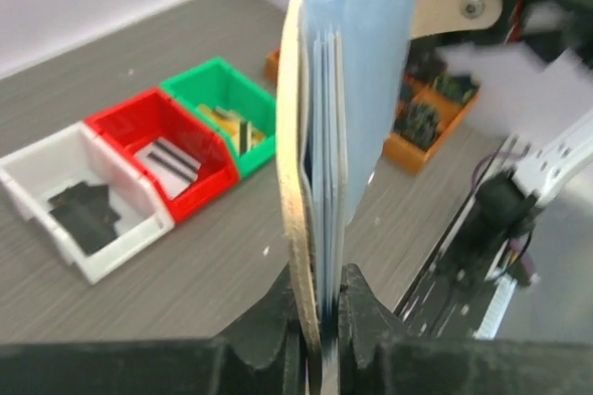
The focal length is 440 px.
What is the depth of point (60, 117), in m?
0.662
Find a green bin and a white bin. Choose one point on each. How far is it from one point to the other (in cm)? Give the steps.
Green bin: pixel (212, 84), depth ≈ 71.2 cm
White bin: pixel (70, 157), depth ≈ 58.1 cm
Offset across the image ≈ 20.8 cm
Depth offset = 71.2 - 58.1 = 13.1 cm
Straight-line distance = √(offset across the image² + depth offset²) = √(20.8² + 13.1²) = 24.6 cm
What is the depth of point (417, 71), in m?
0.840
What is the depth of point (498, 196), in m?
0.597
